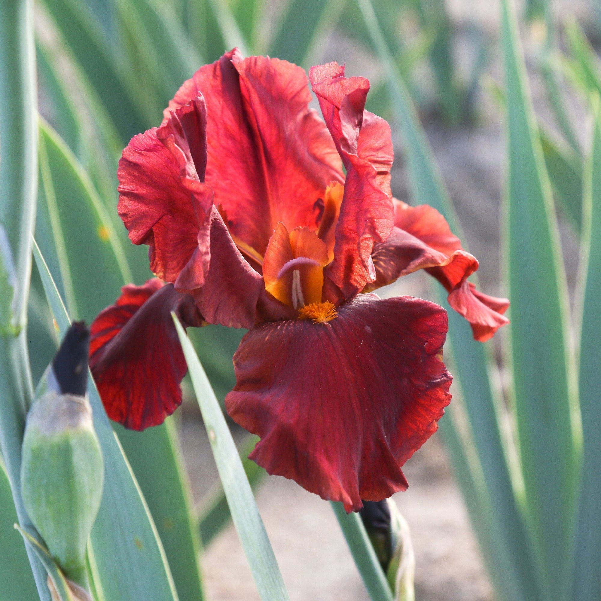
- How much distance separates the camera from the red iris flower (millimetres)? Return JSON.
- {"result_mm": 276}
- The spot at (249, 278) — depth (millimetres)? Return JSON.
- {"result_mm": 263}
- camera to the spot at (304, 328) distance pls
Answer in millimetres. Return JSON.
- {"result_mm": 256}
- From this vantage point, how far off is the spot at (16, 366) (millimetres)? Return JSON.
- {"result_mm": 219}
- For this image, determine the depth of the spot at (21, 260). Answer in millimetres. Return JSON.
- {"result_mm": 219}
